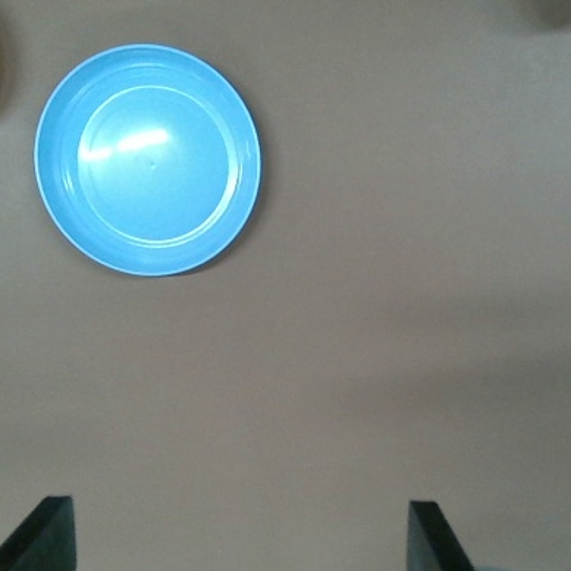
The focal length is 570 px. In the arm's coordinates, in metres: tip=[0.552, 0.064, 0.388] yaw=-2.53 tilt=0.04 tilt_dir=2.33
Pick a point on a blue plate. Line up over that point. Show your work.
Blue plate: pixel (148, 150)
Going straight down, the gripper lands at: (266, 305)
Gap right in the picture ≈ -0.104 m
Gap up in the picture ≈ 0.146 m
Picture right, in the arm's axes = (cos(yaw), sin(yaw)) = (cos(-2.53), sin(-2.53)) = (-0.819, -0.574)
Picture up, in the arm's axes = (-sin(yaw), cos(yaw)) = (0.574, -0.819)
Move = gap right · picture right + gap up · picture up = -0.104 · (-0.819, -0.574) + 0.146 · (0.574, -0.819) = (0.169, -0.060) m
Goal = tip + move = (0.552, 0.064) + (0.169, -0.060) = (0.721, 0.004) m
Length of the move = √(0.169² + (-0.060)²) = 0.179 m
Already lined up (within 0.02 m)? 0.179 ≥ 0.02, so no
